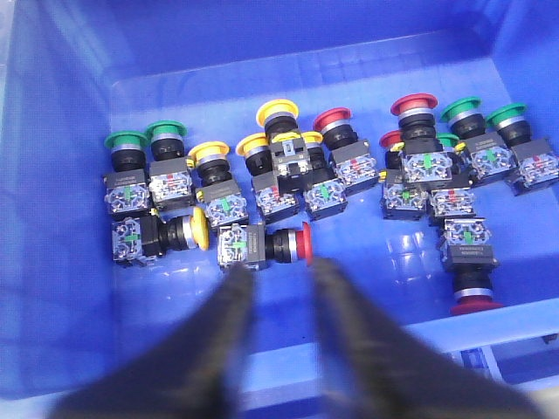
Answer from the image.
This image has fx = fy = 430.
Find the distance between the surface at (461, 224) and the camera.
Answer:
356 mm
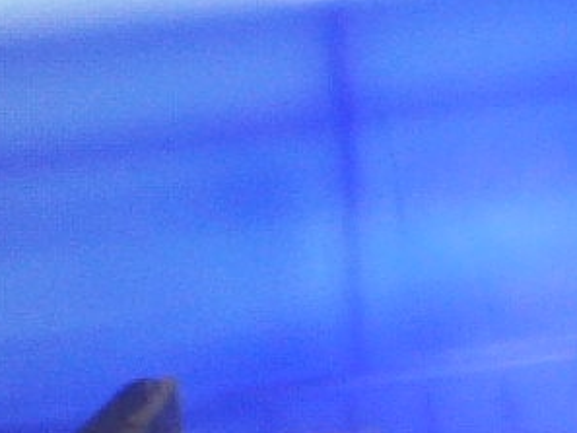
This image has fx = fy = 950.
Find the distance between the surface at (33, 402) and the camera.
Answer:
256 mm
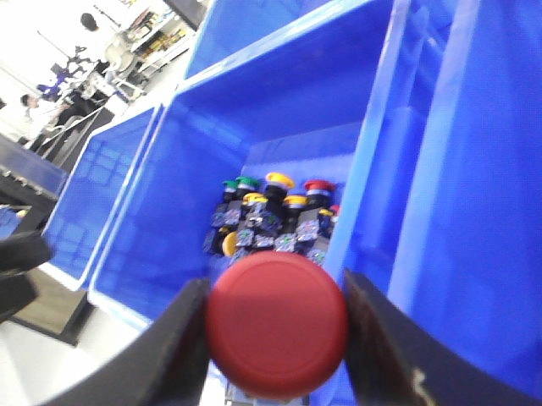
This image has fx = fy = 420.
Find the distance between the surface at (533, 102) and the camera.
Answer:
305 mm
